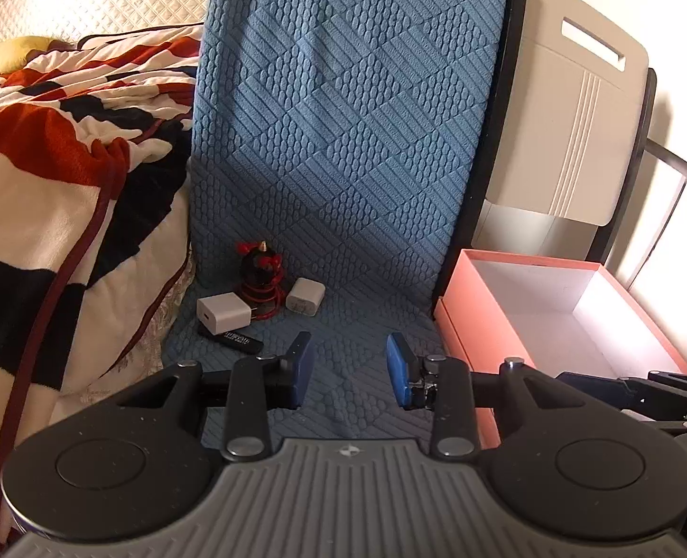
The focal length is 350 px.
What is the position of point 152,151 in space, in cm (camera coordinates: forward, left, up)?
(37.6, 24.0, 15.5)

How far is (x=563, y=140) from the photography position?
40.7 cm

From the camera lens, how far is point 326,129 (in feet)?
1.285

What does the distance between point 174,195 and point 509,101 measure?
0.441 metres

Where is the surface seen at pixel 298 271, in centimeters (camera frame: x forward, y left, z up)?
(50.1, 6.4, 1.1)

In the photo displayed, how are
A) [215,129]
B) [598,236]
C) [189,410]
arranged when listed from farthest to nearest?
[598,236] → [215,129] → [189,410]

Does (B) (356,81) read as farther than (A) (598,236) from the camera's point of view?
No

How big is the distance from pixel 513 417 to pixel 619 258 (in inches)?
29.60

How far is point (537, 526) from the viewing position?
38mm

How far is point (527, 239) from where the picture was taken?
0.971m

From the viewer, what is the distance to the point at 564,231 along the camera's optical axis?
2.504 ft

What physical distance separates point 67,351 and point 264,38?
0.366m

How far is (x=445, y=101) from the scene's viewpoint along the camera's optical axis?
0.373m

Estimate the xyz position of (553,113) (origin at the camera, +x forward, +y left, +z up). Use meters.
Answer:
(0.385, -0.290, 0.223)

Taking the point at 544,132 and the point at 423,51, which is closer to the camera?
the point at 423,51

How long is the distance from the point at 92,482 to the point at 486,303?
0.402 meters

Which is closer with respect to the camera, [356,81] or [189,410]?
[189,410]

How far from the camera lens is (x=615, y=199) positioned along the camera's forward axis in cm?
46.6

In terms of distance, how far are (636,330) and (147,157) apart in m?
0.741

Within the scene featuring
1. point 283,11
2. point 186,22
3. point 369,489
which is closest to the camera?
point 369,489

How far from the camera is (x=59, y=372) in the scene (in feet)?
0.552

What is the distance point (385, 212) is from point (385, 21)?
244 millimetres

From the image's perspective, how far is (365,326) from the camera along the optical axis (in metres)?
0.483
